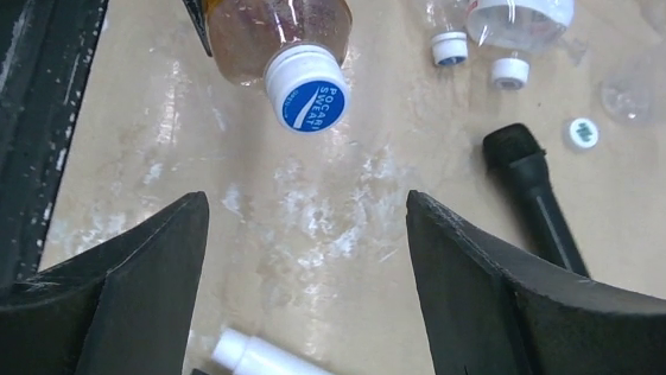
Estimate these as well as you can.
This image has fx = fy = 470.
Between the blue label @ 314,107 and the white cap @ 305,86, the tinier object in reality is the blue label.
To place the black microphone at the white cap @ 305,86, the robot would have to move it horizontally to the left in the image.
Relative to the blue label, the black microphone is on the right in the image.
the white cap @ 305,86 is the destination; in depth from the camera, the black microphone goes closer
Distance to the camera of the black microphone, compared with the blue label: farther.
